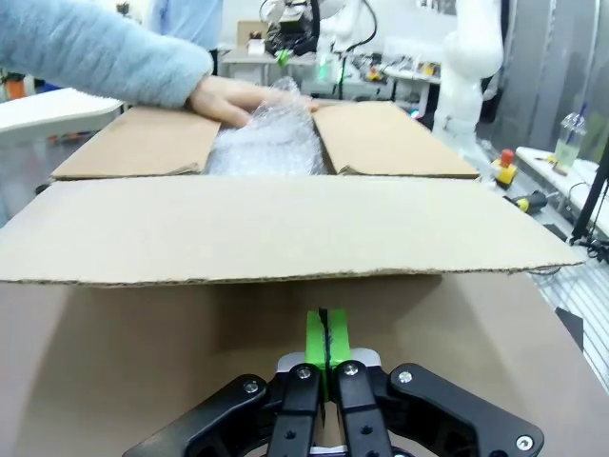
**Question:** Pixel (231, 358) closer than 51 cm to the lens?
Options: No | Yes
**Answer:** Yes

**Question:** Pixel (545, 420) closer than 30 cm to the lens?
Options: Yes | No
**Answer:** Yes

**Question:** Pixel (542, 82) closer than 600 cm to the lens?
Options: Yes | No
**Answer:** Yes

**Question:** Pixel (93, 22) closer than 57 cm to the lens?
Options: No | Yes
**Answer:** Yes

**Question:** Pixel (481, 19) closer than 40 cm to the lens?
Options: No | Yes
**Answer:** No

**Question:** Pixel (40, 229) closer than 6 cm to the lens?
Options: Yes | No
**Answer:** No

